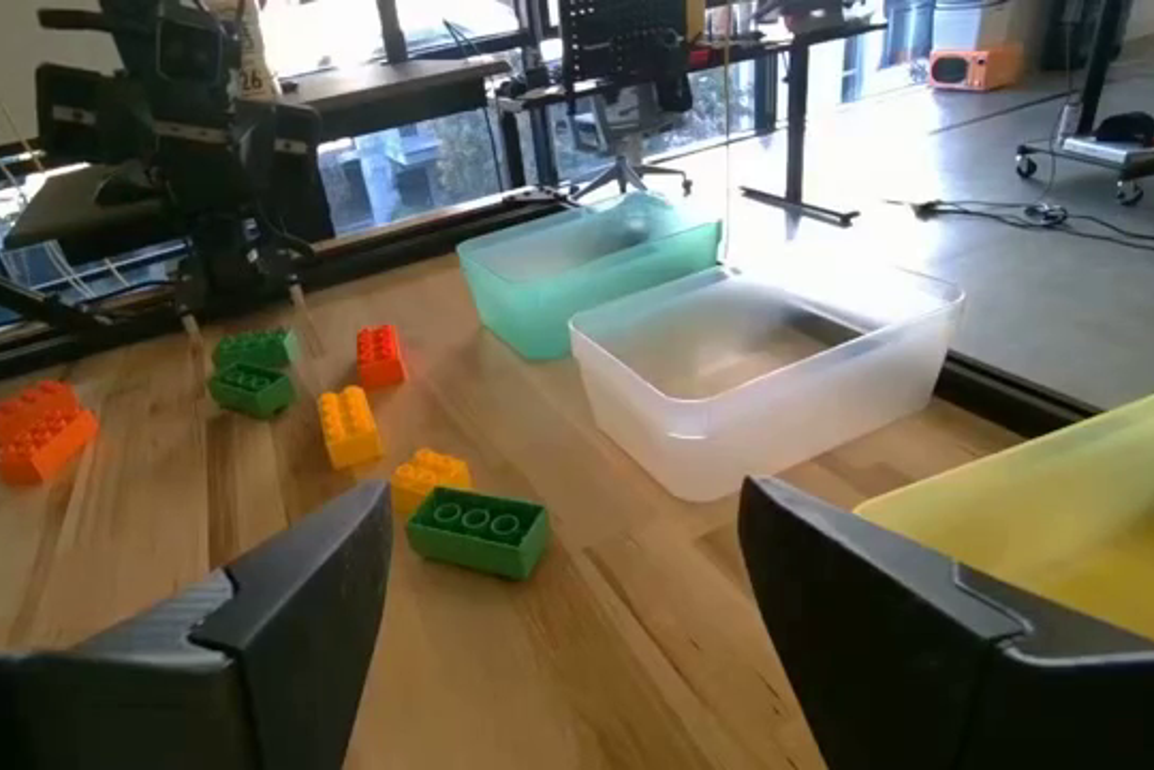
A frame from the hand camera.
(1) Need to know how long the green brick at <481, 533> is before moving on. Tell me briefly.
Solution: 66 millimeters end to end.
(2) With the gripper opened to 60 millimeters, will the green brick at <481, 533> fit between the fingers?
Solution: Yes.
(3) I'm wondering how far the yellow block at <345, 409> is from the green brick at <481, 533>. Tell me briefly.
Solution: 167 millimeters
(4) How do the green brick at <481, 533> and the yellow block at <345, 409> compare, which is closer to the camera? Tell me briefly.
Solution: The green brick sits closer.
